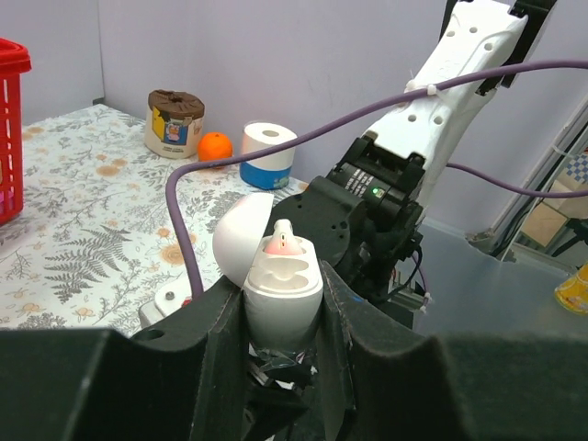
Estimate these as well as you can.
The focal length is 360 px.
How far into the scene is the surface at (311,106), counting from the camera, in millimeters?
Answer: Around 796 millimeters
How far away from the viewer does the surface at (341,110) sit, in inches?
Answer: Around 30.7 inches
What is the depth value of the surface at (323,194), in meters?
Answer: Around 0.237 meters
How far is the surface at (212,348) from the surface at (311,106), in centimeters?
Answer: Around 78.6 centimeters
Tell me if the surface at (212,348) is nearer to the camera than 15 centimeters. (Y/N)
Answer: Y
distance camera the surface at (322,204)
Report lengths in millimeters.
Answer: Around 234 millimeters
